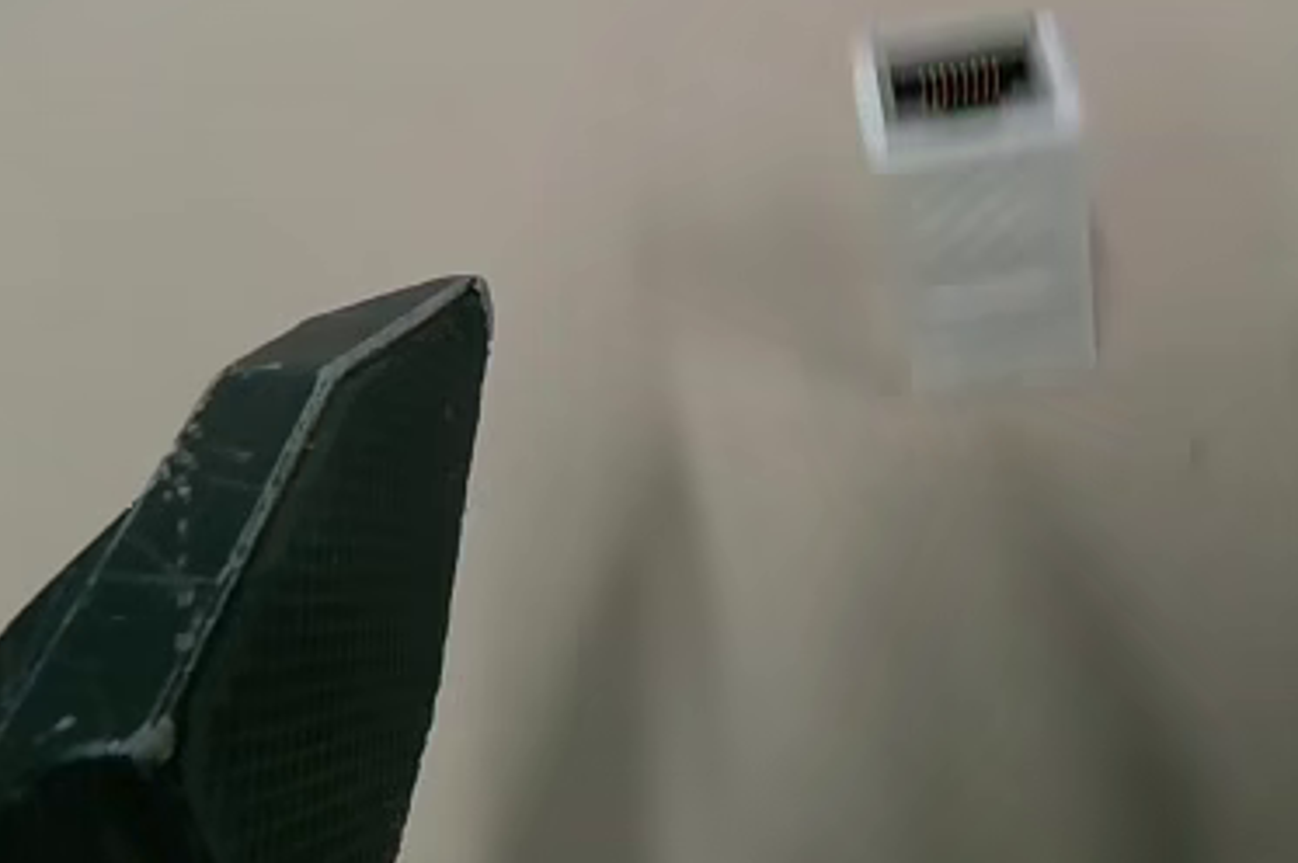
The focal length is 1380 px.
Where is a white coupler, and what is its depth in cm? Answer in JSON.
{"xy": [976, 189], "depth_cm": 12.0}
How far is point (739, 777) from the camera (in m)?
0.11
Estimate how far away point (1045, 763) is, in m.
0.11
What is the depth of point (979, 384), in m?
0.13
